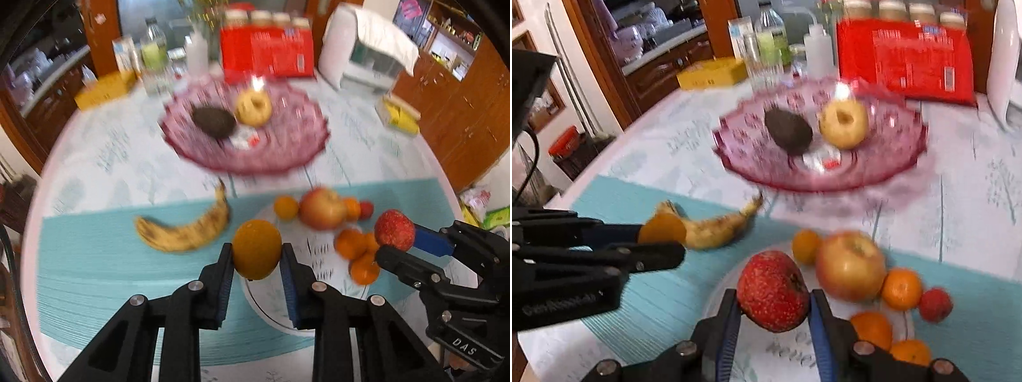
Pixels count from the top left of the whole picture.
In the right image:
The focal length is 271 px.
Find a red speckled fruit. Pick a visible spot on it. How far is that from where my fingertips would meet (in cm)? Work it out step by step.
Where the fingertips would meet: at (776, 300), depth ≈ 12.9 cm
Red speckled fruit: at (773, 291), depth ≈ 10.4 cm
Forward = object depth - fingertip depth = 10.4 - 12.9 = -2.5 cm
Right of the fingertips ≈ -0.1 cm
Down from the fingertips ≈ -1.1 cm
Total distance = sqrt(forward^2 + right^2 + down^2) = sqrt((-2.5)^2 + (-0.1)^2 + (-1.1)^2) = 2.7 cm
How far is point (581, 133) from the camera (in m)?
1.16
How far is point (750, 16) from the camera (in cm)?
58.7
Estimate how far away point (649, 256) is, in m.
0.14
